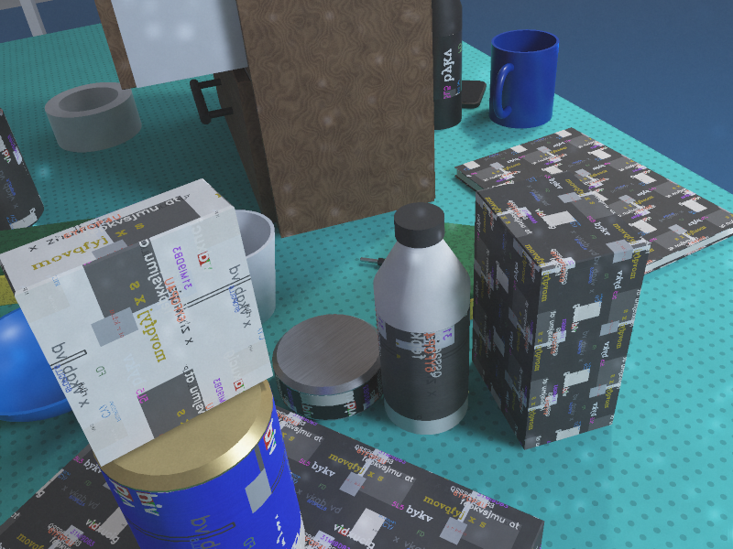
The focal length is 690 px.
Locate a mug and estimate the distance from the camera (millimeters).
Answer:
(522, 78), 801 millimeters

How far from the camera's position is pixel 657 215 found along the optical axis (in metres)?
0.653

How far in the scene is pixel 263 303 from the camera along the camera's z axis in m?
0.578

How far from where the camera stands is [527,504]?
0.435m

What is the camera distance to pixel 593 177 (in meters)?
0.716

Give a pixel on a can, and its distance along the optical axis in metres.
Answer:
(213, 481), 0.259 metres

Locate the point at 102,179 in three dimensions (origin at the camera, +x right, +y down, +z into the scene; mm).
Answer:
(-314, -113, 820)

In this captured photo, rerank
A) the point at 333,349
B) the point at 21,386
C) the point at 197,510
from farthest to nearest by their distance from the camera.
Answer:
the point at 21,386
the point at 333,349
the point at 197,510

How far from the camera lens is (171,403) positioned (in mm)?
265

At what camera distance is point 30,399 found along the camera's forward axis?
53.6 cm

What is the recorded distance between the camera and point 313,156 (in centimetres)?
65.2

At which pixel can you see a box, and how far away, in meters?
[144, 315], 0.239 meters

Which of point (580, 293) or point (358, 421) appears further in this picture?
point (358, 421)

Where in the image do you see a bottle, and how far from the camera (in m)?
[423,325], 0.421 m

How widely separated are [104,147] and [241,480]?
0.721 metres

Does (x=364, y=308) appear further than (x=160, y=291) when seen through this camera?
Yes

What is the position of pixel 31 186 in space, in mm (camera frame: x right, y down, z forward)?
(-358, -95, 738)

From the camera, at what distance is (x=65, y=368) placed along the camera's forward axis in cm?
23.1

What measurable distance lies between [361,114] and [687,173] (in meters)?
0.358

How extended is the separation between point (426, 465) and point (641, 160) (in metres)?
0.468

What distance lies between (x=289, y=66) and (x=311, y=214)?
0.152 m
